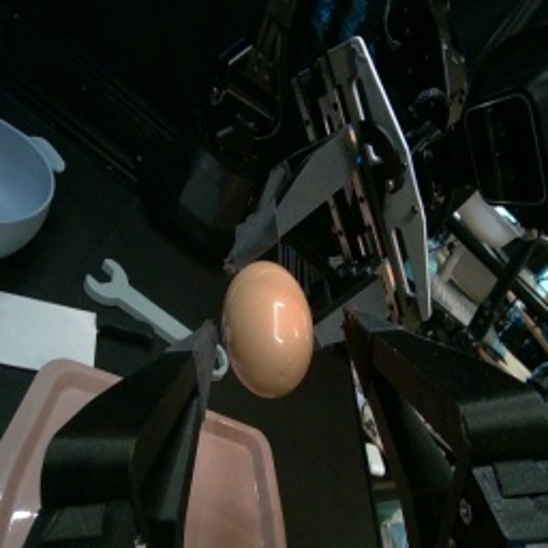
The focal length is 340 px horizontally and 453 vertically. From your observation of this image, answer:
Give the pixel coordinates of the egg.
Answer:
(268,328)

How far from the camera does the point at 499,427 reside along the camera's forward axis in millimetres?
72

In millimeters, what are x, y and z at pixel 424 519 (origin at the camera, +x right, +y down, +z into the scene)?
(44, 54, 98)

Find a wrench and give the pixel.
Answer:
(133, 305)

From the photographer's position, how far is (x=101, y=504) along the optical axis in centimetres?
6.9

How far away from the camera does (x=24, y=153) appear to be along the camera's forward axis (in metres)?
0.300

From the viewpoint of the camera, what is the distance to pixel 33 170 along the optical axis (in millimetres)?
299

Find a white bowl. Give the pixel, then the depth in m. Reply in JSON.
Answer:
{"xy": [24, 189], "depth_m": 0.300}

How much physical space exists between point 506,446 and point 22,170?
1.229 ft

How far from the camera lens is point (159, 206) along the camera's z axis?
40.0cm

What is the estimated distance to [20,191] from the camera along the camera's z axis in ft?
0.986

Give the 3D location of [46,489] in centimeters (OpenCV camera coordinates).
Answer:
(-4.7, 3.3, 6.8)

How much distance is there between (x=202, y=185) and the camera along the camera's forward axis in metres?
0.408

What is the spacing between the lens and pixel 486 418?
0.072 m
